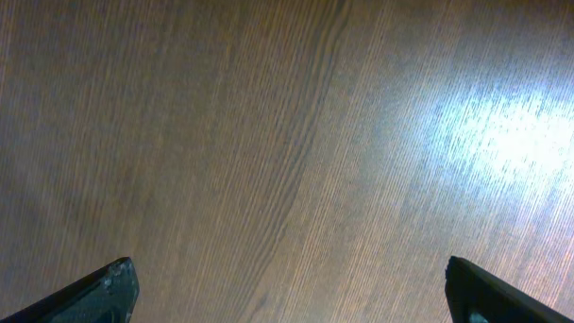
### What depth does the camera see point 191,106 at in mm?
Around 274 millimetres.

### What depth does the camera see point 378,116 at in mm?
Around 282 millimetres.

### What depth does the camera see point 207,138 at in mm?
Around 278 millimetres.

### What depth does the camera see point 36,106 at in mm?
Around 269 millimetres.

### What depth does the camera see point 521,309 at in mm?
Around 65 millimetres.

